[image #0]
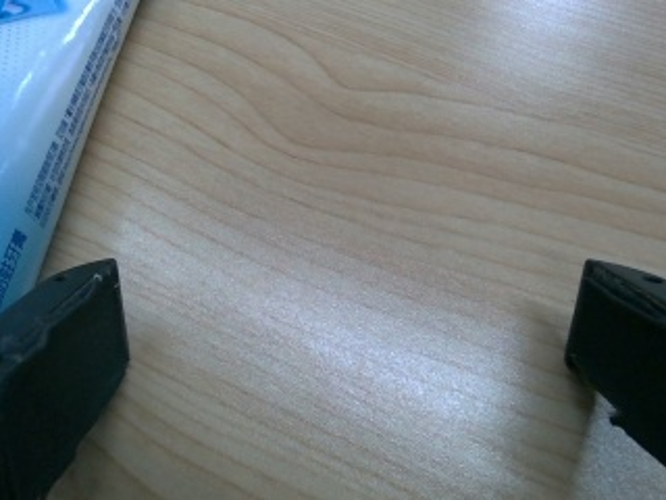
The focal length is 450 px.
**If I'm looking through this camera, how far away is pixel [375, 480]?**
Its depth is about 8.9 centimetres.

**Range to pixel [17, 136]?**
The depth is 9.1 centimetres.

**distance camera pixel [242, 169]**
About 11.9 centimetres.

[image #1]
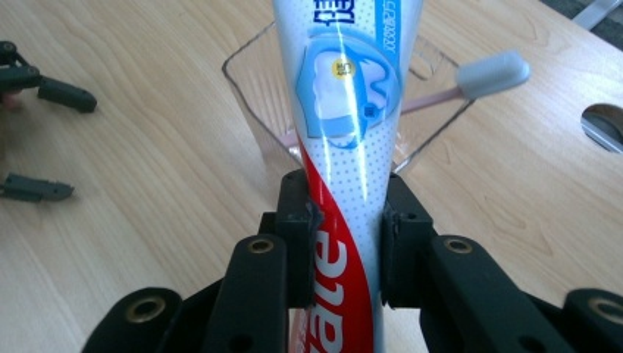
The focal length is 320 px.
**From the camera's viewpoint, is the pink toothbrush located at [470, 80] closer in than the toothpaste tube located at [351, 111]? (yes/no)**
No

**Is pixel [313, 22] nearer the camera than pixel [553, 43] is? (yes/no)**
Yes

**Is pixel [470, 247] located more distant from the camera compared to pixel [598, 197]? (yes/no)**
No

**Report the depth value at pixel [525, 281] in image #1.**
23.2 centimetres or so.

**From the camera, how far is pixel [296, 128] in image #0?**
12.6 centimetres.

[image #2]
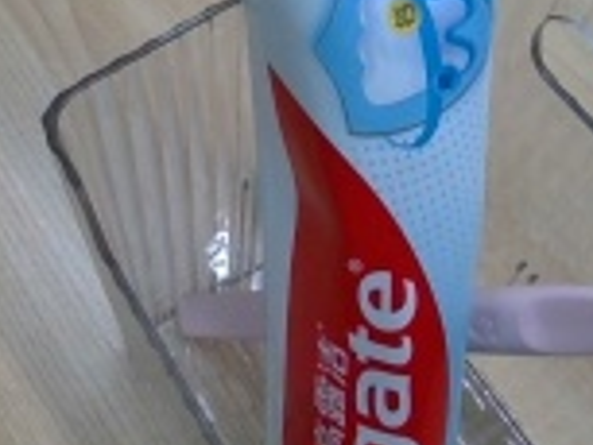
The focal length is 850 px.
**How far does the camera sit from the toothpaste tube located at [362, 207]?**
The depth is 13.1 centimetres.

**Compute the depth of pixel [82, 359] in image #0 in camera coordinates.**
About 6.7 centimetres from the camera.

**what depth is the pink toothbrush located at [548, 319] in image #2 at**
15.2 centimetres or so.

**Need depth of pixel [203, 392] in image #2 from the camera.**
It's 22.4 centimetres away.

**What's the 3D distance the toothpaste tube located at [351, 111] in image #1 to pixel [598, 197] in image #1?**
It comes to 28.4 centimetres.

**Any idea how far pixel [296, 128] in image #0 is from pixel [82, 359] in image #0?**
approx 8.3 centimetres

